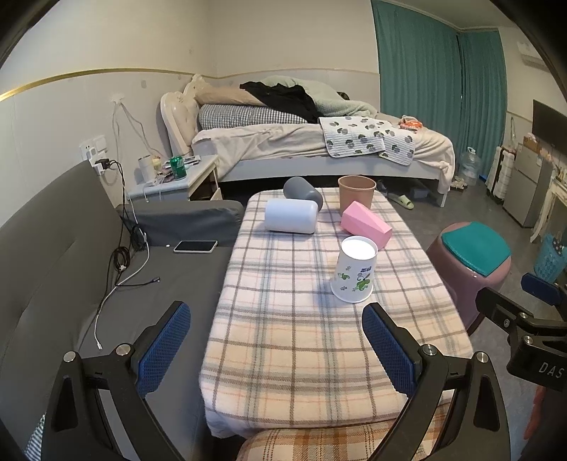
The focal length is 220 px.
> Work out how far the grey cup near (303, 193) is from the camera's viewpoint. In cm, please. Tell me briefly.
Somewhere near 48.4 cm.
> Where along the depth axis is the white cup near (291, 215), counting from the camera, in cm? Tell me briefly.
That's 42.8 cm.
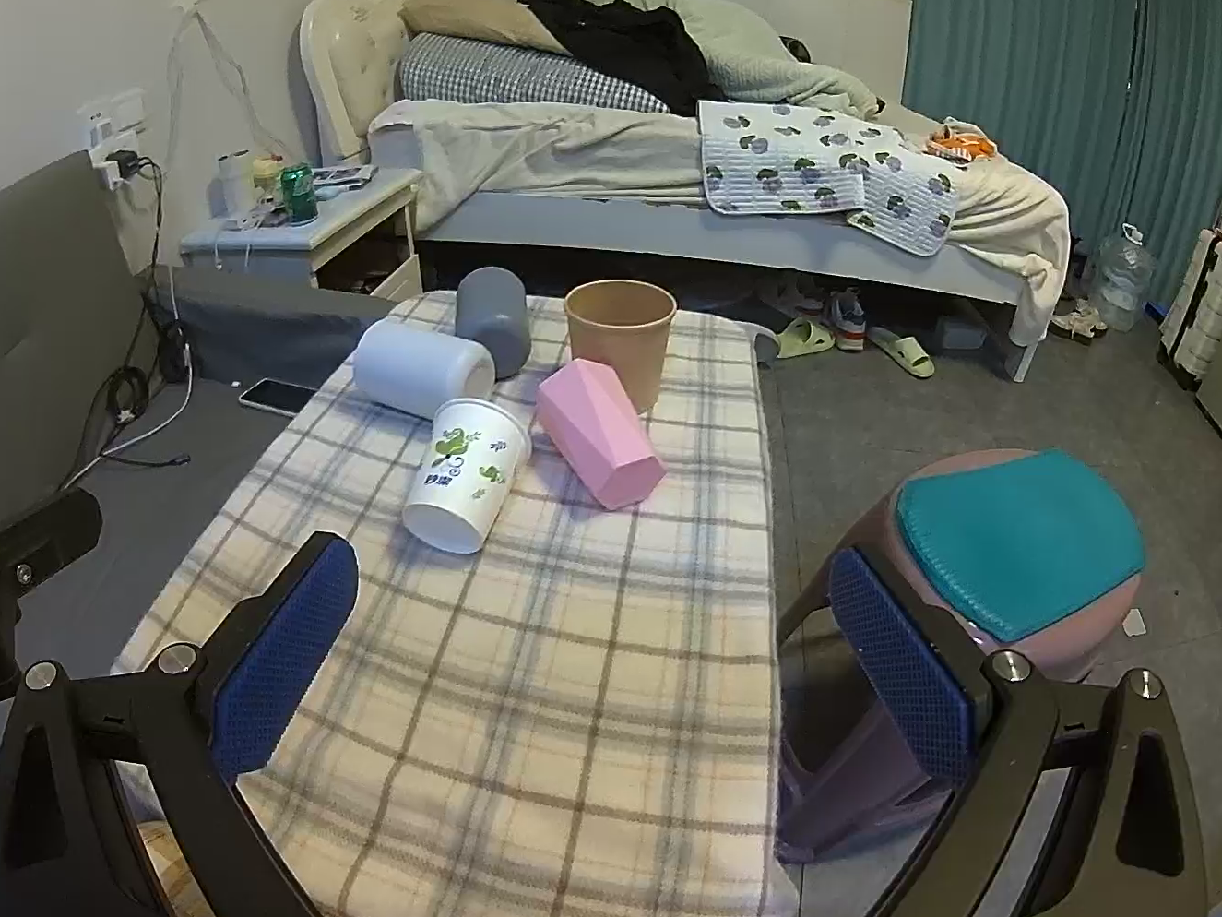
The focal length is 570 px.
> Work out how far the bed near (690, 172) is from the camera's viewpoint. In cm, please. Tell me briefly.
Somewhere near 129.5 cm.
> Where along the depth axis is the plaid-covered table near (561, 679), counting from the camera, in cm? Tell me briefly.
That's 27.4 cm.
